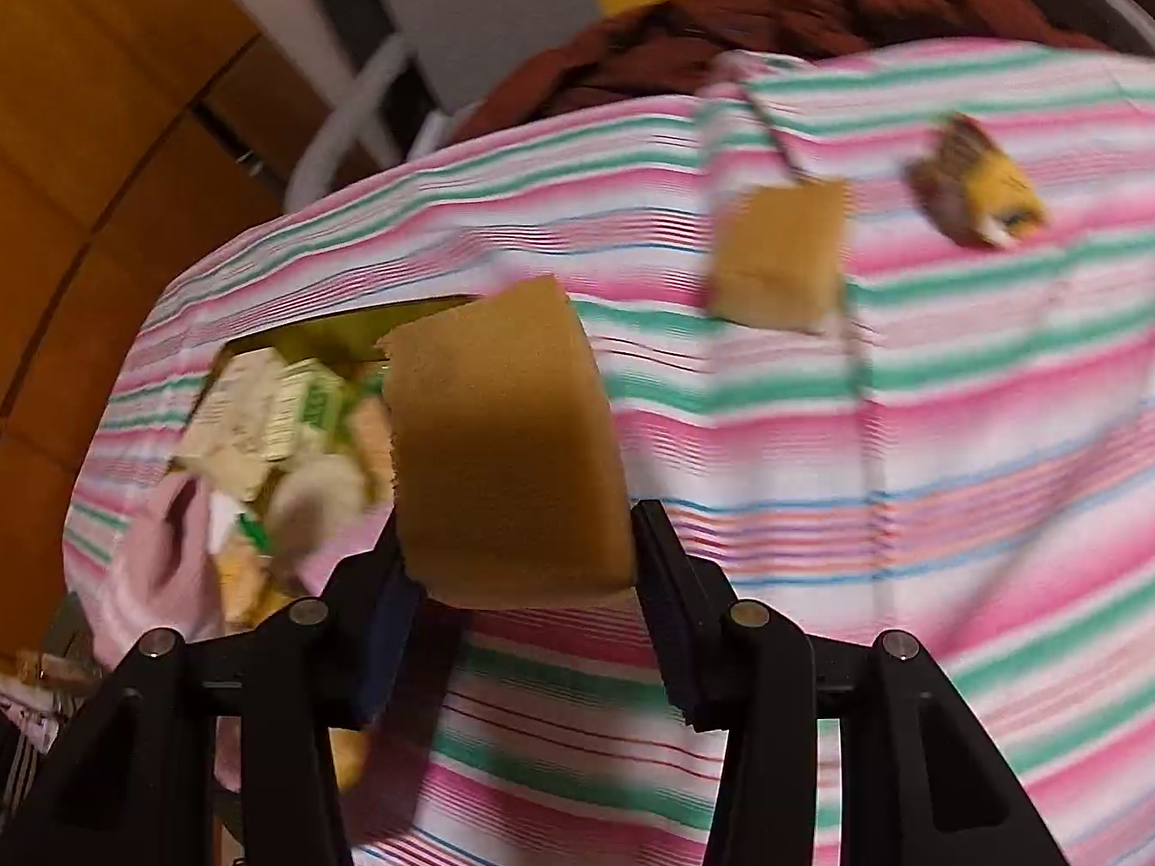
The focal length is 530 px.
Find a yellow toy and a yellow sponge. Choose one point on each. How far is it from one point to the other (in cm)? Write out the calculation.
Yellow toy: at (960, 203), depth ≈ 18.7 cm
Yellow sponge: at (512, 505), depth ≈ 9.8 cm
Gap in the image plane ≈ 24.5 cm
Depth gap = 18.7 - 9.8 = 8.9 cm
Straight-line distance = sqrt(gap in the image plane^2 + depth gap^2) = sqrt(24.5^2 + 8.9^2) = 26.1 cm
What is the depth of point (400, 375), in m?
0.12
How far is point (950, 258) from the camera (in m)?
0.20
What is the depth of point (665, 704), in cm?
16.9
